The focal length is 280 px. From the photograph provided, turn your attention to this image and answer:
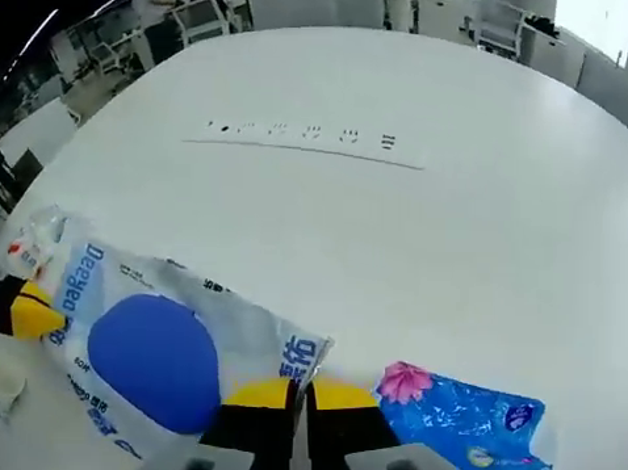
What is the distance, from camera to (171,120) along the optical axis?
1.197 feet

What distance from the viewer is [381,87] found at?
14.00 inches

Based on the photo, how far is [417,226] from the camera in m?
0.211

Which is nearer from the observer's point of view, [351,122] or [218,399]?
[218,399]

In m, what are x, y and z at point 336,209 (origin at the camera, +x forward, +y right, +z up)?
(0.227, 0.019, 0.021)

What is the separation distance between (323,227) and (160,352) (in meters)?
0.148

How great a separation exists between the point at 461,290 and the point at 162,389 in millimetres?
205

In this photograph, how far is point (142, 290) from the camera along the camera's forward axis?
0.526 ft

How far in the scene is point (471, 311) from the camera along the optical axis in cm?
16.7

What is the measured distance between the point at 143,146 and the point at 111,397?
1.106 feet

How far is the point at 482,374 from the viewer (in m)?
0.141

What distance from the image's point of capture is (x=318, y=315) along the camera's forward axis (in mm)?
177

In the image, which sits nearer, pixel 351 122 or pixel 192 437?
pixel 192 437

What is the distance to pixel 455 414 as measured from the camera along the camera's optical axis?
12.6 centimetres

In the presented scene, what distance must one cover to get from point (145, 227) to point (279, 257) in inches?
5.74

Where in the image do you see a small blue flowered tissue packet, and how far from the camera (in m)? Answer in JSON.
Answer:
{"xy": [464, 427], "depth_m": 0.119}

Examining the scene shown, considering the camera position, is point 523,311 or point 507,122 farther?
point 507,122

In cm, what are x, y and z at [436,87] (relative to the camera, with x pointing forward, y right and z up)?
(35.8, 19.4, 23.3)
